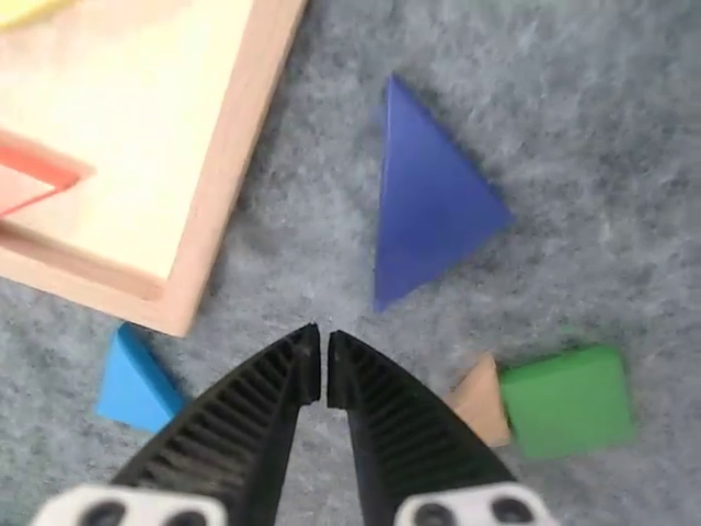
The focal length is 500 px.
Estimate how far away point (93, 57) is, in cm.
12.3
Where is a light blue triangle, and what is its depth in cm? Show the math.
Pixel: (135, 384)
Edges: (96, 409), (156, 366)
Apparent span = √((156 - 96)² + (409 - 366)²) = 74 px
Real span ≈ 2.5 cm
Depth = focal length · real span / apparent span = 500 · 2.5 / 74 = 16.9 cm
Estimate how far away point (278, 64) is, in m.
0.119
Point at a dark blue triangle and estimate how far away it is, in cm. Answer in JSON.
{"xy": [429, 209], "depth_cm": 13.2}
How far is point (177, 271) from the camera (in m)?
0.142
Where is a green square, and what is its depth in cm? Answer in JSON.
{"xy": [569, 400], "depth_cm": 15.7}
